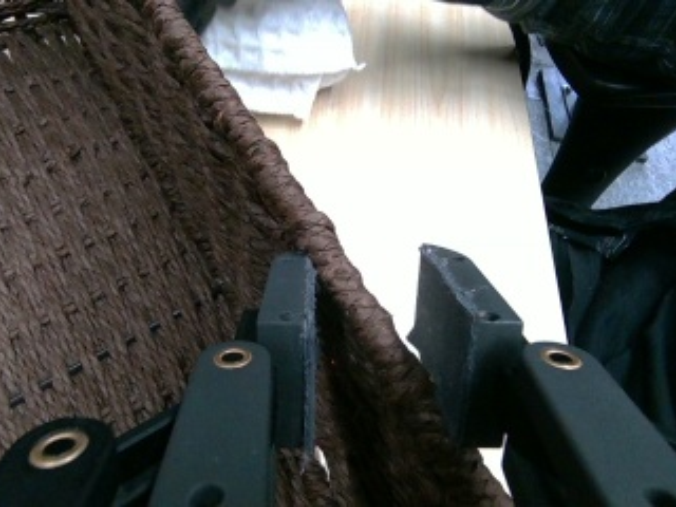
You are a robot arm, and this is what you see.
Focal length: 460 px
### I need to know if point (x=446, y=298) is closer than 1 in to the camera. Write 1 for yes and 0 for no.
0

### Tell me if point (x=241, y=406) is beyond 5 in from the camera. Write 1 for yes and 0 for no.
0

### Range to point (x=662, y=364)? No need to be exact. Tell me briefly.
Point (x=662, y=364) lies at roughly 11 in from the camera.

### What's the spatial distance between point (x=148, y=326) and point (x=662, y=364)? No need to be exact. Tell me briefly.
In the real scene, point (x=148, y=326) and point (x=662, y=364) are separated by 12 in, point to point.

### I need to know: is point (x=148, y=326) over 17 in from the camera? Write 1 for yes and 0 for no.
0

### Point (x=495, y=279): less than 4.8 in from camera? Write 1 for yes and 0 for no.
0

### How far does the camera sit from point (x=313, y=115)? No need to be exact. Tell me briefly.
Point (x=313, y=115) lies at roughly 11 in from the camera.

